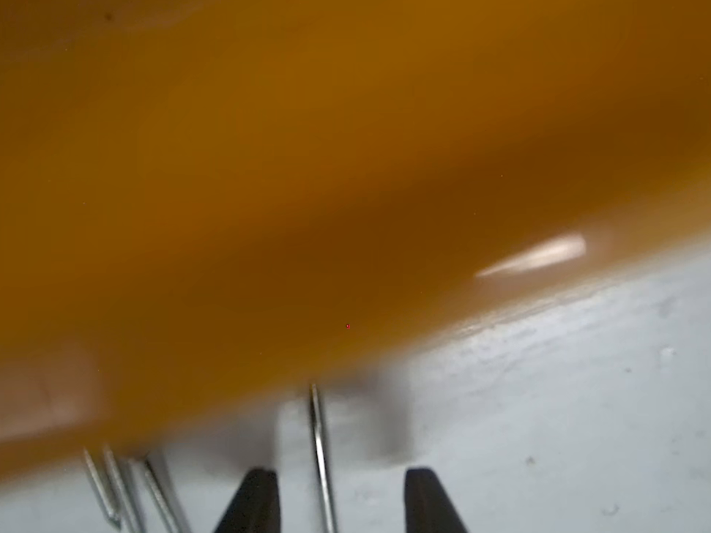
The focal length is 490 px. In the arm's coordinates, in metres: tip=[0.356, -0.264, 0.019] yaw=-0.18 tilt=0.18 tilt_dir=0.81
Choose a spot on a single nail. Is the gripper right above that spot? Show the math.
Single nail: pixel (326, 512)
Going straight down, the gripper lands at: (347, 465)
Error right in the image ≈ -0.005 m
Error up in the image ≈ -0.011 m
Image right, in the arm's axes = (cos(yaw), sin(yaw)) = (cos(-0.18), sin(-0.18)) = (0.984, -0.179)
Image up, in the arm's axes = (-sin(yaw), cos(yaw)) = (0.179, 0.984)
Move = error right * image right + error up * image up = -0.005 * (0.984, -0.179) + (-0.011) * (0.179, 0.984) = (-0.007, -0.010) m
Target = tip + move = (0.356, -0.264) + (-0.007, -0.010) = (0.349, -0.274) m
Distance to move = sqrt((-0.007)^2 + (-0.010)^2) = 0.012 m
Lined up (within 0.02 m)? 0.012 < 0.02, so yes
